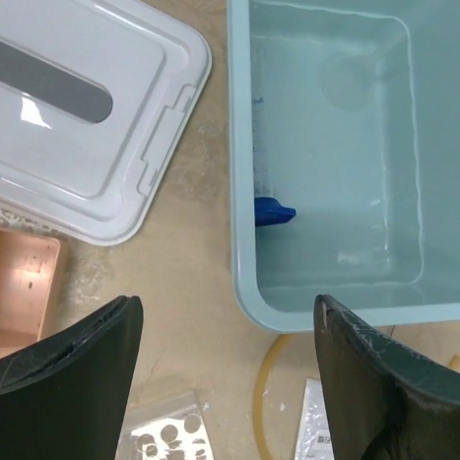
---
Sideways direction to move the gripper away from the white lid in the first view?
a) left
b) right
b)

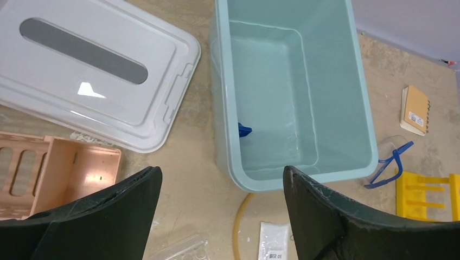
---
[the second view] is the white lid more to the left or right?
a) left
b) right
a)

